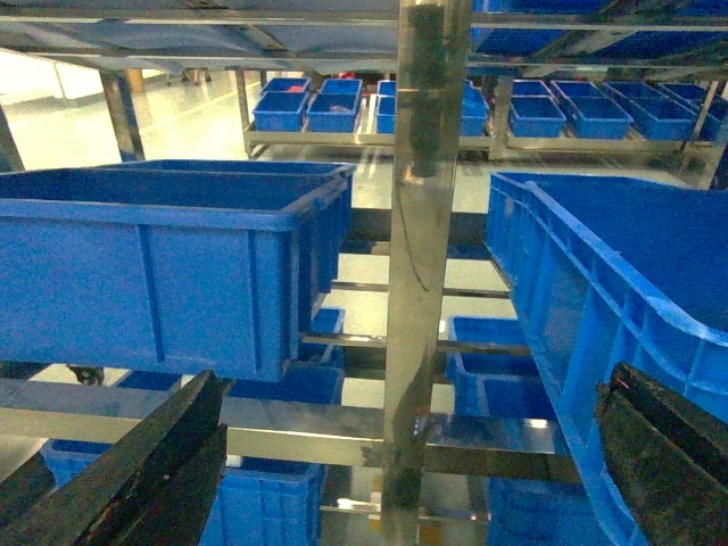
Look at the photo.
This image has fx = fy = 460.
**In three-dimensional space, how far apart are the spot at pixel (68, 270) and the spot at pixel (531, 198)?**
524 millimeters

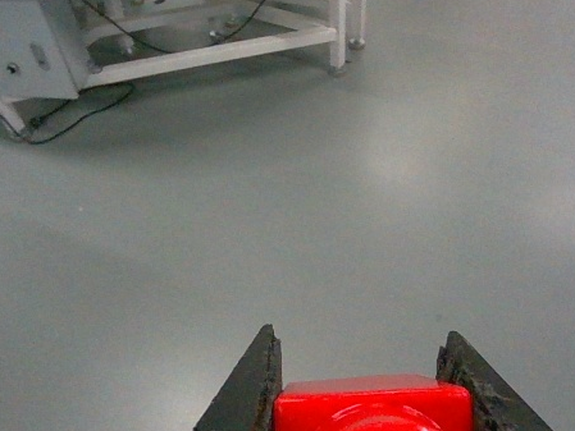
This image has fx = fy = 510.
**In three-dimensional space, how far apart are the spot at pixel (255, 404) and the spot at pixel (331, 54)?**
1841 millimeters

